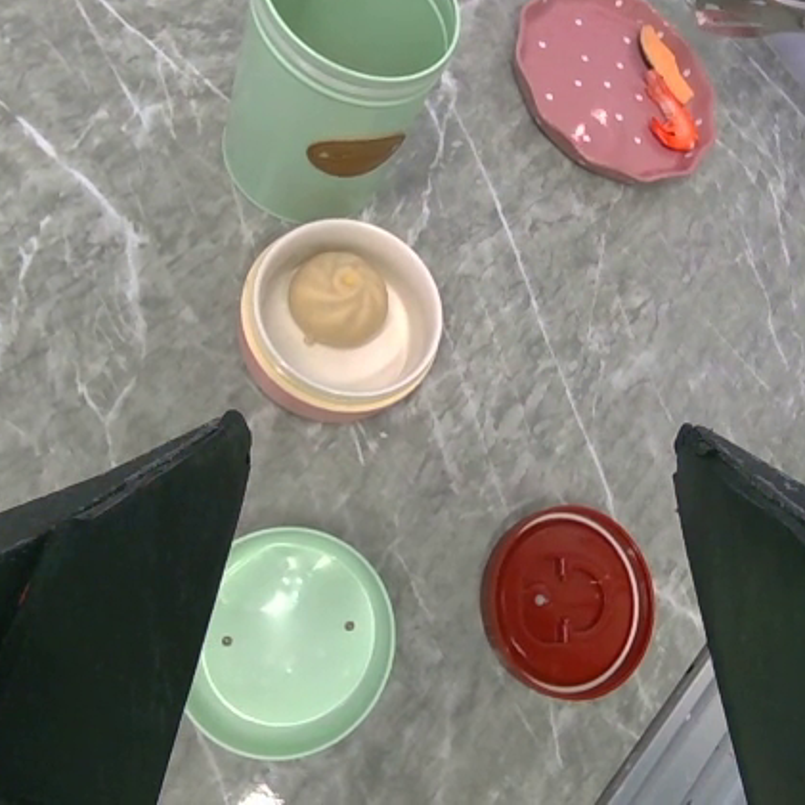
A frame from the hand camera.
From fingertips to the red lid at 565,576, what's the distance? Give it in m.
0.358 m

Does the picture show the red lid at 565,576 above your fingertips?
no

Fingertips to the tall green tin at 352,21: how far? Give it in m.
0.377 m

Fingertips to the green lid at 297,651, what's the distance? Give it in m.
0.304 m

